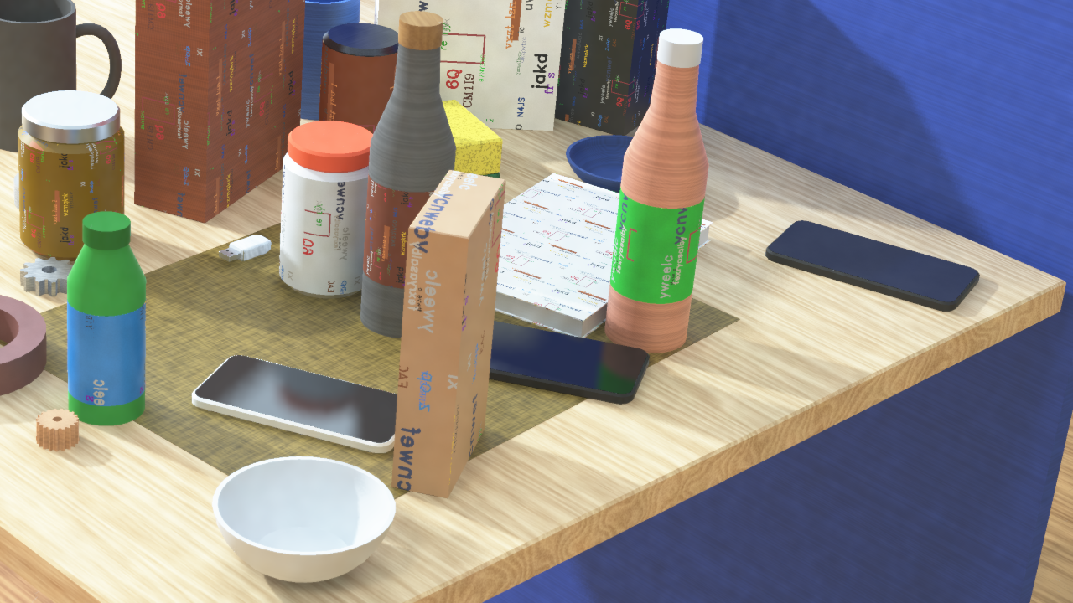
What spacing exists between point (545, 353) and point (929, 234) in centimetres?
41.8

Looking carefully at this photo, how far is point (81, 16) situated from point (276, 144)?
0.39 meters

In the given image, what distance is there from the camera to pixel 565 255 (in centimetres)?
172.2

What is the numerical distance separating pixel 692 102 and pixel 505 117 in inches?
16.94

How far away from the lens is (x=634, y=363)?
62.75 inches

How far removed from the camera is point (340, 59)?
1784 mm

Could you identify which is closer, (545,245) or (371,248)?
(371,248)

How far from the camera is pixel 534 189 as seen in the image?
182.5 centimetres

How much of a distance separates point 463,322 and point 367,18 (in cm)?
87.5

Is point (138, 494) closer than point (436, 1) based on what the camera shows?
Yes

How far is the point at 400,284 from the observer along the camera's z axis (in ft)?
5.24

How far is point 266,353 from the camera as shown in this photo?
62.14 inches

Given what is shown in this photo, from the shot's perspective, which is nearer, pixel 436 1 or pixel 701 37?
pixel 701 37

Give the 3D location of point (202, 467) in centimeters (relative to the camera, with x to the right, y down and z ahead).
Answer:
(-21.2, 10.6, 143.9)

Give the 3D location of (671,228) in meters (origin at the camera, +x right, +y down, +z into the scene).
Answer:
(0.095, -0.051, 1.583)

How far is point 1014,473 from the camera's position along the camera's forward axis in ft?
6.27

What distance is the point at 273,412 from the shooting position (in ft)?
4.89

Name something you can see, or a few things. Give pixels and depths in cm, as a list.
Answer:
- jar (68,168): 163.9 cm
- phone (566,363): 158.5 cm
